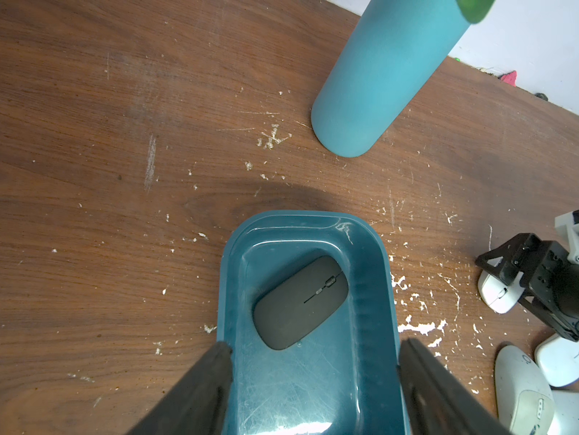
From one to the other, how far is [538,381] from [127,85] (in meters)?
0.610

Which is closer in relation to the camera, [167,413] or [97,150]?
[167,413]

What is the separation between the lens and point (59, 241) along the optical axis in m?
0.243

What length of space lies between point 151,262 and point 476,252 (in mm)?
442

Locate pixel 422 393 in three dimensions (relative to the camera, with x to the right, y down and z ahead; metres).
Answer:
(0.043, 0.053, 0.075)

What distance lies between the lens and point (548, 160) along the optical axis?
1.519ft

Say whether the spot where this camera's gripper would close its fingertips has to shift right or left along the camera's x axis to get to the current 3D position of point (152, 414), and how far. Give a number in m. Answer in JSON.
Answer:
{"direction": "left", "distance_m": 0.042}

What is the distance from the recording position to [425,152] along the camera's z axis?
38.0 centimetres

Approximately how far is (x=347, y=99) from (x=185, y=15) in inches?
9.94

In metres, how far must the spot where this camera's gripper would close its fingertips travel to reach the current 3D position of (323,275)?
0.168

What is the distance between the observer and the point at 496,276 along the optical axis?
0.287 meters

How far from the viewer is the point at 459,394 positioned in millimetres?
62

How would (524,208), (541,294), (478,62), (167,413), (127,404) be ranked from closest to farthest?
(167,413)
(127,404)
(541,294)
(524,208)
(478,62)

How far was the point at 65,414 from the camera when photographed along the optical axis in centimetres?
21.7

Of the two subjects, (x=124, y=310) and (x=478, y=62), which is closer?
(x=124, y=310)

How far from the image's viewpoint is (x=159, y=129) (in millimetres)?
289

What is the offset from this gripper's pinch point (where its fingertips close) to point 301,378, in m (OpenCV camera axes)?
(0.006, 0.107, 0.159)

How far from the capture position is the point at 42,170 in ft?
0.834

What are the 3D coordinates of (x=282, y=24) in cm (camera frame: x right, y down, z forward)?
(-0.9, -27.4, 36.9)

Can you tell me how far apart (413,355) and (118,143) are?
0.318 m

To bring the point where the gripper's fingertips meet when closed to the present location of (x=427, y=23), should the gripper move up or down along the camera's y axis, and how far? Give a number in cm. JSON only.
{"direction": "up", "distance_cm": 18.5}

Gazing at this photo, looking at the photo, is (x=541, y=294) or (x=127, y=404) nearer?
(x=127, y=404)

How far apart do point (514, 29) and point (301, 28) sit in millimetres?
412

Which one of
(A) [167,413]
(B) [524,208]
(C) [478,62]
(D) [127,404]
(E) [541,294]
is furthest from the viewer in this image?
(C) [478,62]

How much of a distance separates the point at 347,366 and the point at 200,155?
279 mm

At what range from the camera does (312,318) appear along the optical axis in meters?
0.249

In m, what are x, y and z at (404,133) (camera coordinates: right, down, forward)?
(0.188, -0.127, 0.378)
